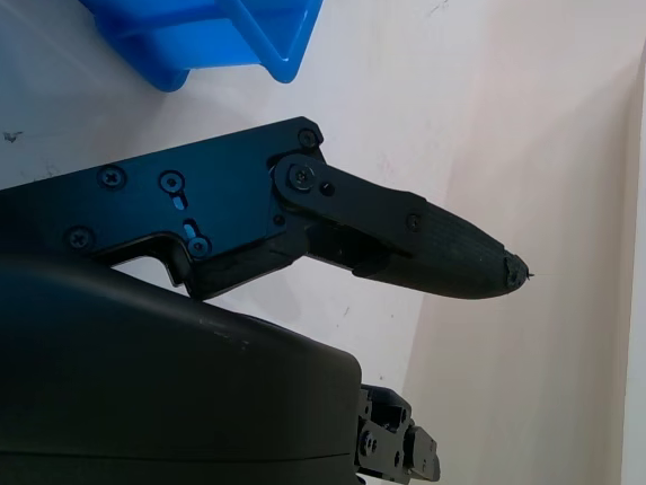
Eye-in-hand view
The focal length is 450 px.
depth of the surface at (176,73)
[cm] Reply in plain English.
20.9 centimetres from the camera.

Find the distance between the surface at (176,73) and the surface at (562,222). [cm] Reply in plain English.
Estimated: 64.7 centimetres.

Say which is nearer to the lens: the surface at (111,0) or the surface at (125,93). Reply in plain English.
The closer one is the surface at (111,0).

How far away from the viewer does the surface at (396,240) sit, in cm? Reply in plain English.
Maybe 8.8 centimetres.

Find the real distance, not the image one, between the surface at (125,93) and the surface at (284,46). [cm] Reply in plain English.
Looks like 7.4 centimetres.

